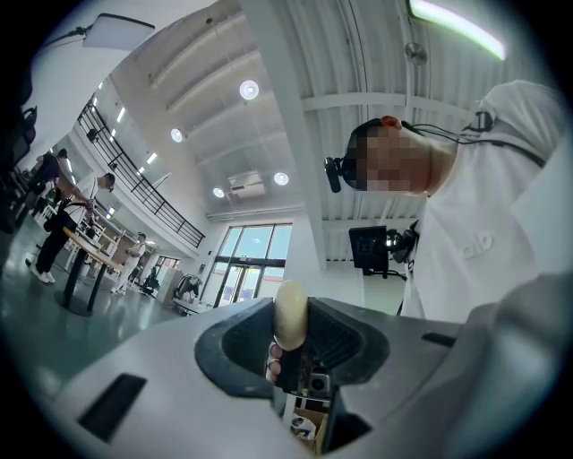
For this image, determine the depth of the point at [209, 122]. Answer in feet. 11.2 feet
How much extra depth does the point at [238, 236] have over the point at [276, 165] in feet? 4.0 feet
Camera distance of the soap near [291, 315] in feet? 0.3 feet
What distance is the point at [220, 274] from the camera at in feet? 15.9 feet
What is the Euclidean distance between the soap near [291, 315] and the point at [276, 165] in feet? 16.3 feet
What's the distance from my viewpoint to the point at [256, 185] in feet? 16.2 feet
How much distance lies between the point at [220, 274] and the point at [164, 194], point to point in feet? 12.2 feet
Now find how far the point at [238, 236] is from the point at [260, 203]. Answer in feet. 5.6 feet
